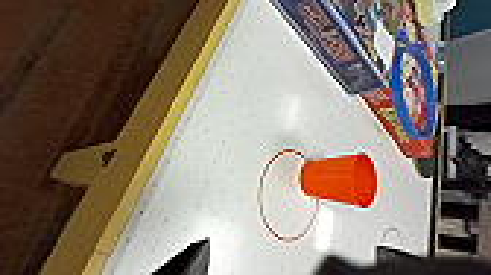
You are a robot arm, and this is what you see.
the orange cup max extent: 4 inches.
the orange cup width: 2 inches.
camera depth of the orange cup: 13 inches.
